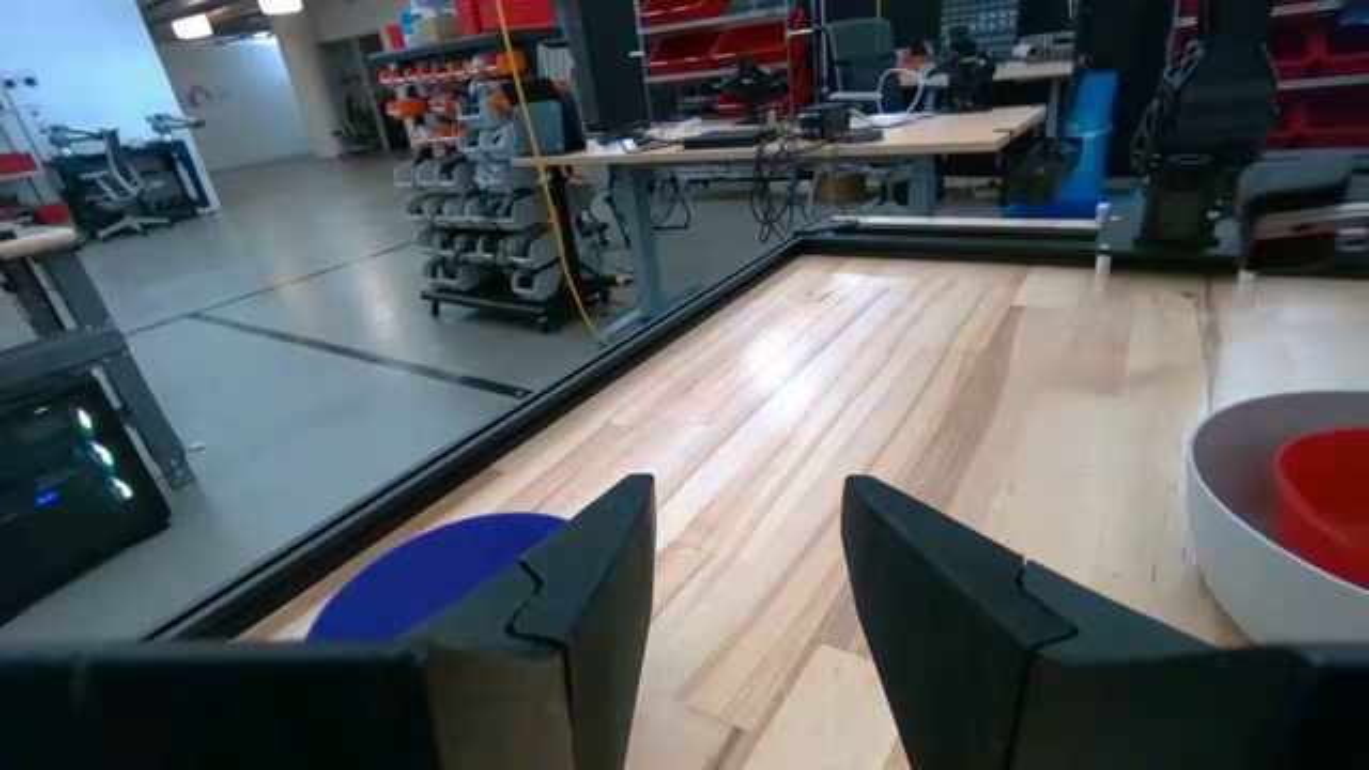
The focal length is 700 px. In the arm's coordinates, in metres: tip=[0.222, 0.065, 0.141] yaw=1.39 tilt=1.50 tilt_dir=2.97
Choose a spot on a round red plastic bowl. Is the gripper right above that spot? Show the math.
Round red plastic bowl: pixel (1323, 458)
Going straight down, the gripper lands: below the picture
Gap right in the picture: about 0.259 m
Gap up in the picture: about 0.172 m
Picture right, in the arm's axes = (cos(yaw), sin(yaw)) = (cos(1.39), sin(1.39)) = (0.180, 0.984)
Picture up, in the arm's axes = (-sin(yaw), cos(yaw)) = (-0.984, 0.180)
Move = gap right * picture right + gap up * picture up = 0.259 * (0.180, 0.984) + 0.172 * (-0.984, 0.180) = (-0.123, 0.286) m
Target = tip + move = (0.222, 0.065) + (-0.123, 0.286) = (0.099, 0.351) m
Distance to move = sqrt((-0.123)^2 + 0.286^2) = 0.311 m
Lined up (within 0.02 m)? 0.311 >= 0.02, so no
